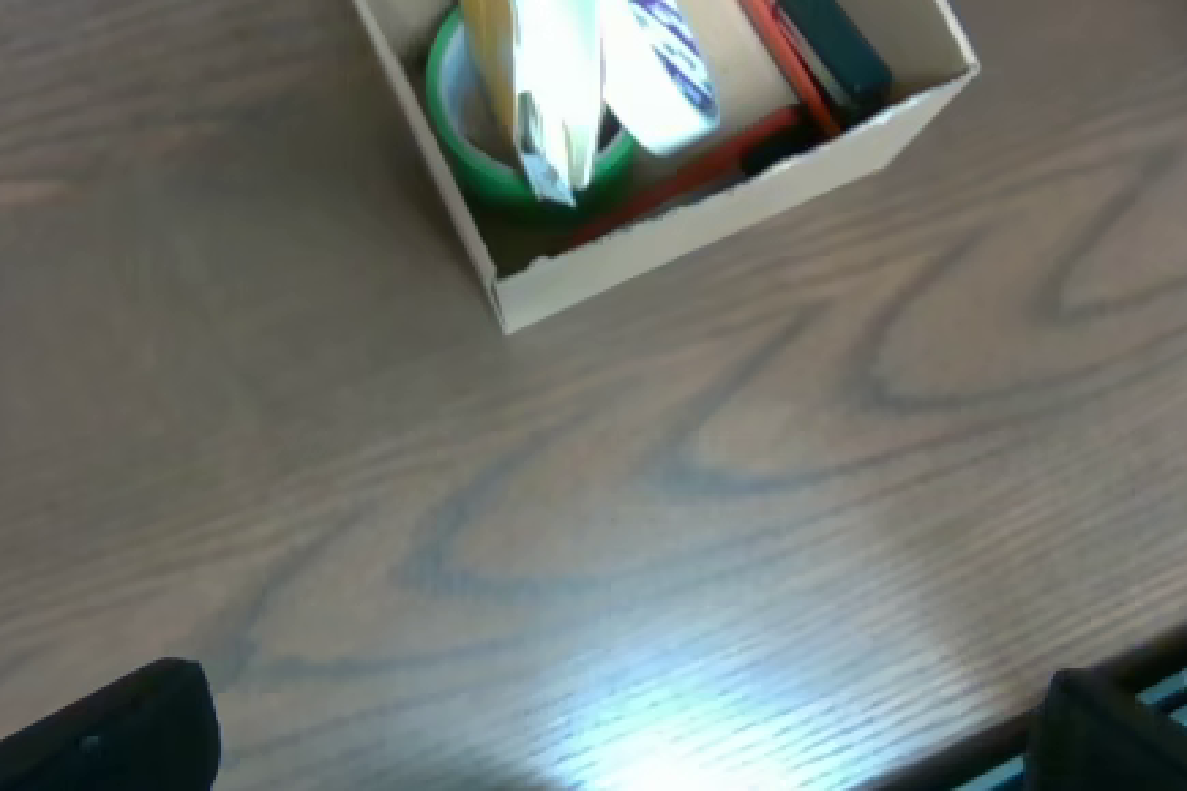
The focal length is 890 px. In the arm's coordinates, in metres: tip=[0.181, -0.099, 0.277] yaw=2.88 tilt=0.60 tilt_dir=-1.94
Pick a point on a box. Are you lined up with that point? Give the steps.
Box: pixel (413, 6)
Spot straight below the gripper: (562, 571)
Offset right in the image ~ -0.066 m
Offset up in the image ~ 0.229 m
Image right, in the arm's axes = (cos(yaw), sin(yaw)) = (cos(2.88), sin(2.88)) = (-0.966, 0.259)
Image up, in the arm's axes = (-sin(yaw), cos(yaw)) = (-0.259, -0.966)
Move = offset right * image right + offset up * image up = -0.066 * (-0.966, 0.259) + 0.229 * (-0.259, -0.966) = (0.004, -0.238) m
Target = tip + move = (0.181, -0.099) + (0.004, -0.238) = (0.185, -0.337) m
Length of the move = sqrt(0.004**2 + (-0.238)**2) = 0.238 m
Lined up (within 0.02 m)? 0.238 >= 0.02, so no
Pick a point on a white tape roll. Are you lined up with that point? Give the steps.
White tape roll: pixel (661, 99)
Spot straight below the gripper: (562, 571)
Offset right in the image ~ 0.032 m
Offset up in the image ~ 0.177 m
Image right, in the arm's axes = (cos(yaw), sin(yaw)) = (cos(2.88), sin(2.88)) = (-0.966, 0.259)
Image up, in the arm's axes = (-sin(yaw), cos(yaw)) = (-0.259, -0.966)
Move = offset right * image right + offset up * image up = 0.032 * (-0.966, 0.259) + 0.177 * (-0.259, -0.966) = (-0.077, -0.163) m
Target = tip + move = (0.181, -0.099) + (-0.077, -0.163) = (0.104, -0.262) m
Length of the move = sqrt((-0.077)**2 + (-0.163)**2) = 0.180 m
Lined up (within 0.02 m)? 0.180 >= 0.02, so no
